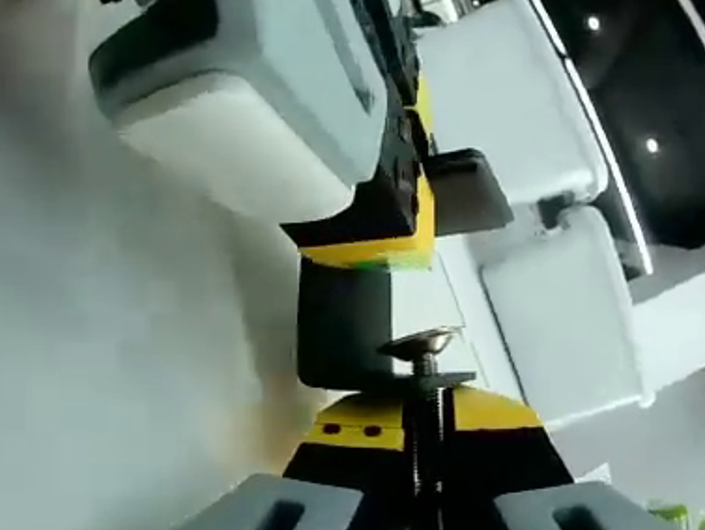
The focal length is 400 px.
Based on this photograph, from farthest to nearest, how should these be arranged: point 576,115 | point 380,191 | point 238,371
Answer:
point 576,115 → point 238,371 → point 380,191

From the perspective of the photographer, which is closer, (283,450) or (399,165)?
(399,165)

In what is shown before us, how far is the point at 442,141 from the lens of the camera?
66.4 centimetres

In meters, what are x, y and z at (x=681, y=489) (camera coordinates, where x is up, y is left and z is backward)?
(-1.779, -2.114, -1.731)

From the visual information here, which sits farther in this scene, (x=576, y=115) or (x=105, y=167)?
(x=576, y=115)

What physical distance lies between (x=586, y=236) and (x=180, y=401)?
664mm

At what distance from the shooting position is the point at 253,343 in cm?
10.9

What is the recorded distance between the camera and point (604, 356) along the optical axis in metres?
0.581

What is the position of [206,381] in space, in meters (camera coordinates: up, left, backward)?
(-0.028, 0.035, -0.087)

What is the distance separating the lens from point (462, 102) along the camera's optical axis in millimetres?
634

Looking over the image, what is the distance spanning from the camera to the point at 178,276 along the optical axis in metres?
0.091

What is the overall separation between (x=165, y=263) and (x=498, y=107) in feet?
2.142

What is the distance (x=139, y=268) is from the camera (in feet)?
0.261

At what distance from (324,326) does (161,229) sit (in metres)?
0.049

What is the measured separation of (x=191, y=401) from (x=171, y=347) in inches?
0.50

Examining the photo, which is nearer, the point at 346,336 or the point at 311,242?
the point at 311,242

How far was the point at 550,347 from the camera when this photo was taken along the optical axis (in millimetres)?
629

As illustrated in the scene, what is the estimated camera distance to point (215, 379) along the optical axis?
0.298 feet

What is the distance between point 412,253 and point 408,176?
0.016m

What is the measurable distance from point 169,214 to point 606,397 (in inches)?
29.51

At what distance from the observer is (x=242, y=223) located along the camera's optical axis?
122mm

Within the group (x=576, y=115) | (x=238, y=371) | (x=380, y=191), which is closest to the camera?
(x=380, y=191)

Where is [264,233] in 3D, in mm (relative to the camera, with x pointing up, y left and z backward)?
(10, 30, -133)
